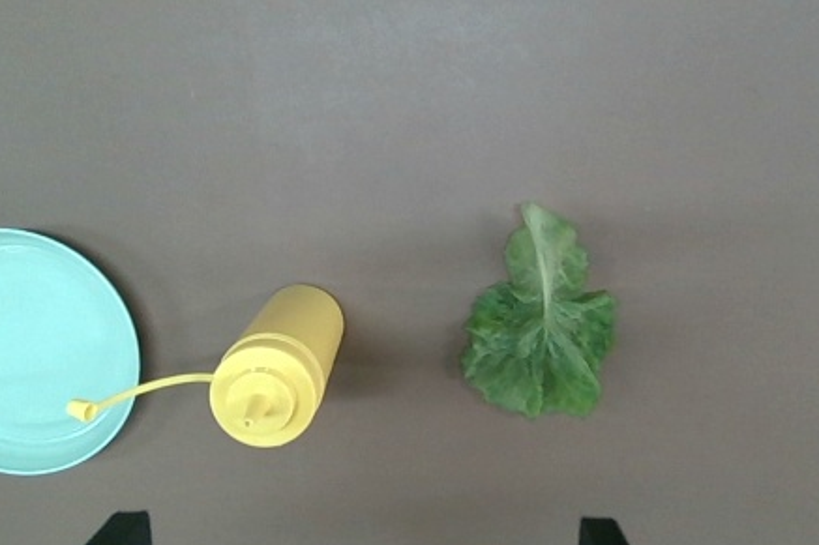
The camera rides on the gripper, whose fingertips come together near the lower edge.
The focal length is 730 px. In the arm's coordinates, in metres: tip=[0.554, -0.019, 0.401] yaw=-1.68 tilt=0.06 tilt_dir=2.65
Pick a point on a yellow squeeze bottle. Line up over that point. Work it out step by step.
Yellow squeeze bottle: pixel (268, 386)
Where the gripper would land: (412, 258)
Error right in the image ≈ -0.077 m
Error up in the image ≈ -0.045 m
Image right, in the arm's axes = (cos(yaw), sin(yaw)) = (cos(-1.68), sin(-1.68)) = (-0.109, -0.994)
Image up, in the arm's axes = (-sin(yaw), cos(yaw)) = (0.994, -0.109)
Move = error right * image right + error up * image up = -0.077 * (-0.109, -0.994) + (-0.045) * (0.994, -0.109) = (-0.036, 0.081) m
Goal = tip + move = (0.554, -0.019) + (-0.036, 0.081) = (0.518, 0.062) m
Distance to move = sqrt((-0.036)^2 + 0.081^2) = 0.089 m
Lined up before moving (within 0.02 m)? 0.089 >= 0.02, so no
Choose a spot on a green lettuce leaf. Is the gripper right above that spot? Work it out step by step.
Green lettuce leaf: pixel (542, 332)
Where the gripper would land: (412, 258)
Error right in the image ≈ 0.099 m
Error up in the image ≈ -0.056 m
Image right, in the arm's axes = (cos(yaw), sin(yaw)) = (cos(-1.68), sin(-1.68)) = (-0.109, -0.994)
Image up, in the arm's axes = (-sin(yaw), cos(yaw)) = (0.994, -0.109)
Move = error right * image right + error up * image up = 0.099 * (-0.109, -0.994) + (-0.056) * (0.994, -0.109) = (-0.066, -0.092) m
Goal = tip + move = (0.554, -0.019) + (-0.066, -0.092) = (0.488, -0.111) m
Distance to move = sqrt((-0.066)^2 + (-0.092)^2) = 0.113 m
Lined up (within 0.02 m)? 0.113 >= 0.02, so no
